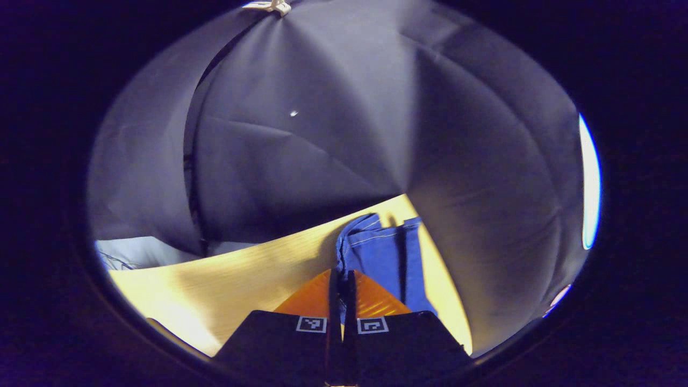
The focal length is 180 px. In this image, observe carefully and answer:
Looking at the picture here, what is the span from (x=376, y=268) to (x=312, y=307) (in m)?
0.113

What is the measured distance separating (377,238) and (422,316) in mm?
130

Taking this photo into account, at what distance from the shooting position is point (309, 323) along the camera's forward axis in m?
0.062

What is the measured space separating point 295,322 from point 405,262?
0.162 meters

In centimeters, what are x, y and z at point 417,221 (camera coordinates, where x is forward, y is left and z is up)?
(20.7, -9.6, -3.6)

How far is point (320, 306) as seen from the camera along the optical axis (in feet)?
0.269

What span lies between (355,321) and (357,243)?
11.6cm

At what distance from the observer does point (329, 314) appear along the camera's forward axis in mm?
74

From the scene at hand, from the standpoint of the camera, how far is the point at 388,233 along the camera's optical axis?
19.9 centimetres

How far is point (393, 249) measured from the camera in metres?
0.193

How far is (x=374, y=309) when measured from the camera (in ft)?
0.265

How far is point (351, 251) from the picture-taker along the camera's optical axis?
0.178 m

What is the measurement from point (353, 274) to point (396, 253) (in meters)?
0.087

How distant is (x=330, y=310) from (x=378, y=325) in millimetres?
30

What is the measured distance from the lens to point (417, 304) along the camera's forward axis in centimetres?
15.9

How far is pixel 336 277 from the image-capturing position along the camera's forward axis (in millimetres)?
121

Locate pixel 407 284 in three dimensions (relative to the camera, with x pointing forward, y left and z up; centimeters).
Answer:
(17.0, -7.4, -11.7)

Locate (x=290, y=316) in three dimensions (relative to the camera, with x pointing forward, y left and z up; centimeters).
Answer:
(6.7, 2.8, -7.2)
